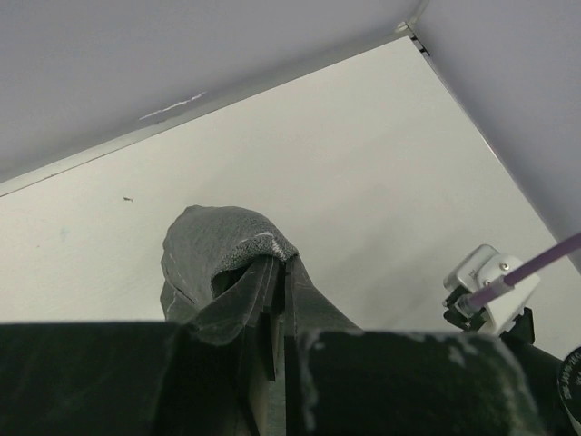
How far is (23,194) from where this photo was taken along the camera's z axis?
0.438 metres

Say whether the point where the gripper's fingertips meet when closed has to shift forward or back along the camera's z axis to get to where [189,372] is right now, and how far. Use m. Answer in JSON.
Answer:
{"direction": "back", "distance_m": 0.111}

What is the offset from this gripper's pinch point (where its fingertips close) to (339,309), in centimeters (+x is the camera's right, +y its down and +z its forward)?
(7.3, 10.3, 32.8)

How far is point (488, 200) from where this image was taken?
581 millimetres

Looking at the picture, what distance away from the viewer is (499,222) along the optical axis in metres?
0.573

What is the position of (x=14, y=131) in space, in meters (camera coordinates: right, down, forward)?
(-0.309, -0.101, 0.400)

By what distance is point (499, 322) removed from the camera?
230 millimetres

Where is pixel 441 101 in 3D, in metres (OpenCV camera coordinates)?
(0.268, -0.208, 0.615)

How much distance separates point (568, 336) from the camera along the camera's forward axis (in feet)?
1.787

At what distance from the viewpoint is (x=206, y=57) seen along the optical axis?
0.466 meters

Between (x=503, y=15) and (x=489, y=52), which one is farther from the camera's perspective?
(x=489, y=52)

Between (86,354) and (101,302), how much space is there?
0.450m

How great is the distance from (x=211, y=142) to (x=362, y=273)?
0.924 ft

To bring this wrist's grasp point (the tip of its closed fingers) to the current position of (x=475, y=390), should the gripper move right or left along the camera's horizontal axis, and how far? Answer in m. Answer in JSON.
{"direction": "right", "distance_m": 0.021}

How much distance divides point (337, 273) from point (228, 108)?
28.7 cm

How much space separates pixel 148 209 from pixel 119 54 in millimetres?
183

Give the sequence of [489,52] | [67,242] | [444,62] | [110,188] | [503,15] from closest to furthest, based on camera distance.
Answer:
[67,242] → [110,188] → [503,15] → [489,52] → [444,62]

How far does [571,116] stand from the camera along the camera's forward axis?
20.92 inches

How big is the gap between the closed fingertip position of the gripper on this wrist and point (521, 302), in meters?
0.190

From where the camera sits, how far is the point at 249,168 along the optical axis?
50.4cm

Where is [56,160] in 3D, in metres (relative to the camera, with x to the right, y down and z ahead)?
(-0.300, -0.078, 0.459)

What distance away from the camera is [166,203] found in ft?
1.542

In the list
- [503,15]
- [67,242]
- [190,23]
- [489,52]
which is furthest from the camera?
[489,52]

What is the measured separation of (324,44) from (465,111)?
0.901ft

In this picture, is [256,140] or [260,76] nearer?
[256,140]

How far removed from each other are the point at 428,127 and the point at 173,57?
1.341ft

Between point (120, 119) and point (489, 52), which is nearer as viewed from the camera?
point (120, 119)
